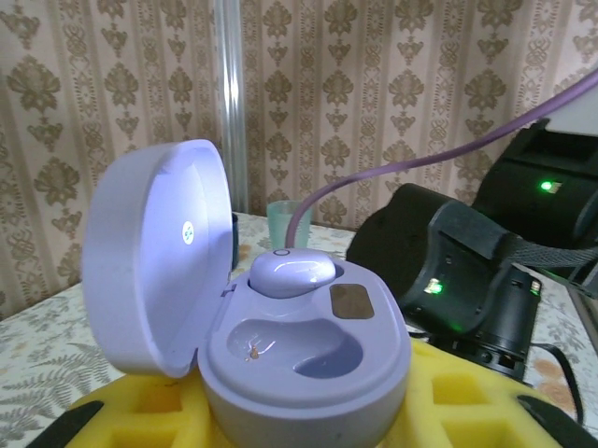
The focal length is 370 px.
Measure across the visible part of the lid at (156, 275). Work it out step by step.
Real size ≈ 3.6 cm
Edges: (156, 146), (156, 373)
Apparent size = 373 - 146 = 227 px
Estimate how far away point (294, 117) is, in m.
0.823
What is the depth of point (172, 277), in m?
0.074
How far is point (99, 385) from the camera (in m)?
0.375
